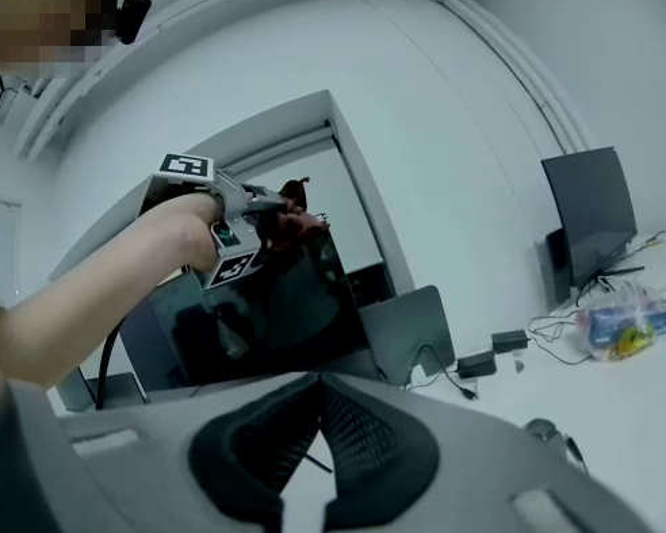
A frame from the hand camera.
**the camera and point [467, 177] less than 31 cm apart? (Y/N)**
N

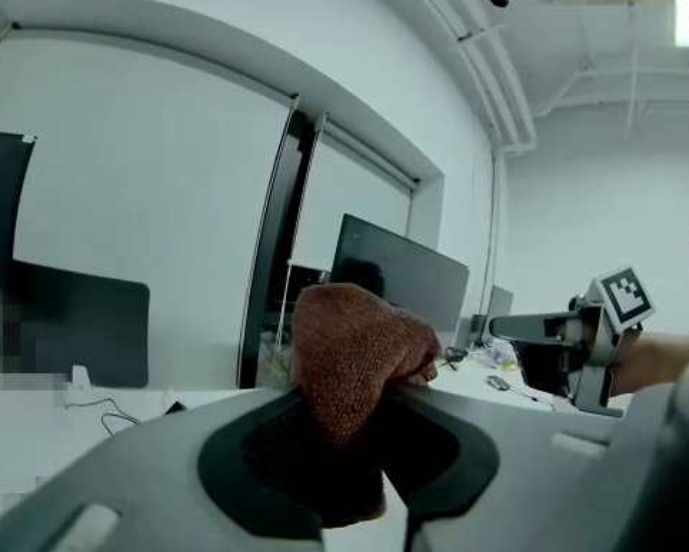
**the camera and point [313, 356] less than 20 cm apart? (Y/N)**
Y

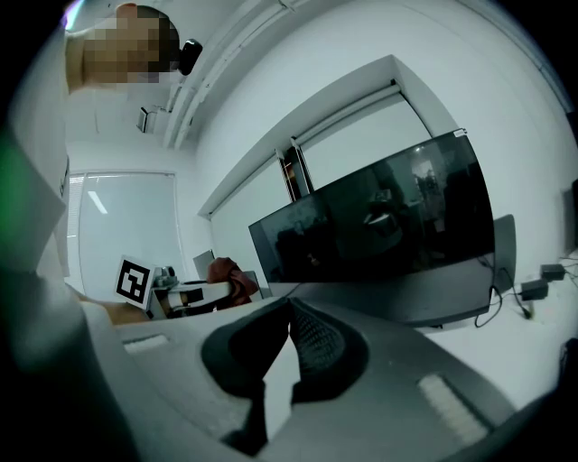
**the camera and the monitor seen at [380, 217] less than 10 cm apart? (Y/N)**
N

